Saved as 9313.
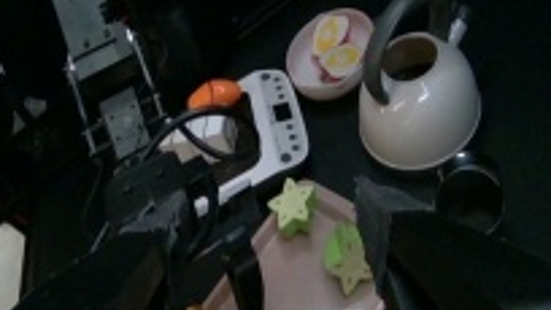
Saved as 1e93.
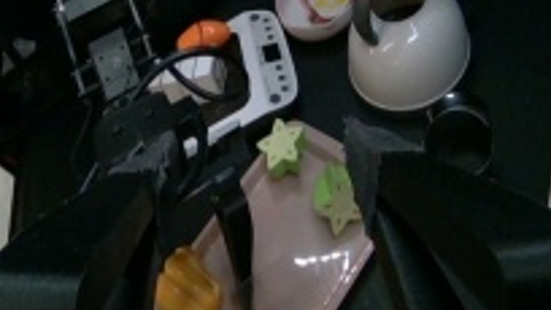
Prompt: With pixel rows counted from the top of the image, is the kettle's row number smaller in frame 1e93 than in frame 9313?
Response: yes

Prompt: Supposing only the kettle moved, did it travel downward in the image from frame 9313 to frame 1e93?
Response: no

